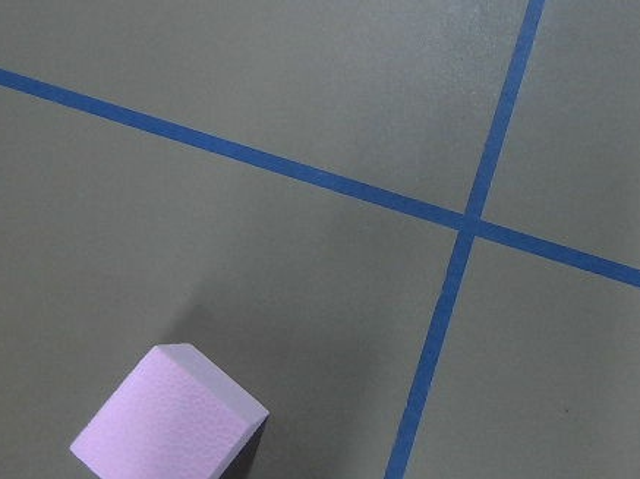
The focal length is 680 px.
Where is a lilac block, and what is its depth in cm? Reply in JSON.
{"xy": [164, 438], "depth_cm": 31.3}
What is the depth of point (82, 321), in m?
0.390
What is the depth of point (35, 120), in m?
0.419
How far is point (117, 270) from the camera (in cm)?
39.7
